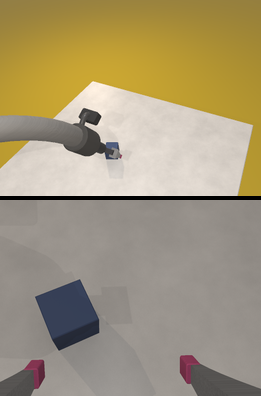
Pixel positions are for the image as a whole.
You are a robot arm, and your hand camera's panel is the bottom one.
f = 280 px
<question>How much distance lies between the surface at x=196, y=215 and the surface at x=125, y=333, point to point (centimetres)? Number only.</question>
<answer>18</answer>
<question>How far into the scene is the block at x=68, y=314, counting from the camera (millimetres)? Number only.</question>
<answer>233</answer>
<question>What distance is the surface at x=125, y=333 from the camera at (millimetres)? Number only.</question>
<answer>275</answer>
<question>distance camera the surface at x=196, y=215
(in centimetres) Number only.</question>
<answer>34</answer>
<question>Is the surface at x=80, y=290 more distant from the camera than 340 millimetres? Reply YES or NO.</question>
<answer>NO</answer>
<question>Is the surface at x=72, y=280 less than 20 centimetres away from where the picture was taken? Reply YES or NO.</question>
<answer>NO</answer>
